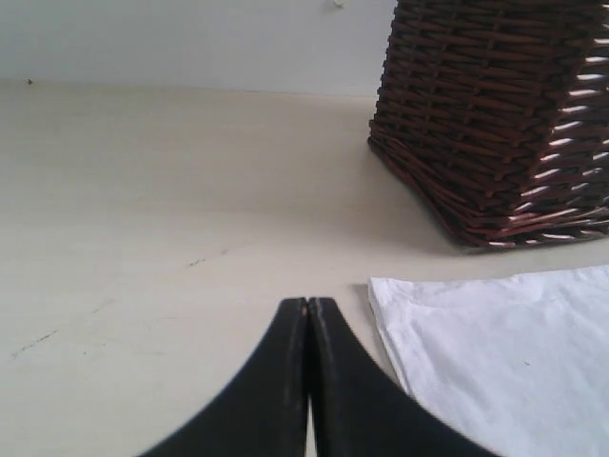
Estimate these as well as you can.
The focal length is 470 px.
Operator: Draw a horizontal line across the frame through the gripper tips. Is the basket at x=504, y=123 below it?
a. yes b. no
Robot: b
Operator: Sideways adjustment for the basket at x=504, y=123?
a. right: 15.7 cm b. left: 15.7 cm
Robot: a
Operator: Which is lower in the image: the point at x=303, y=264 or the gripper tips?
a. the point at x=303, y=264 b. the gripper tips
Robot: b
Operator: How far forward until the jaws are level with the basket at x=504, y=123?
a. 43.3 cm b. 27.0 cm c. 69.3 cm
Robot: b
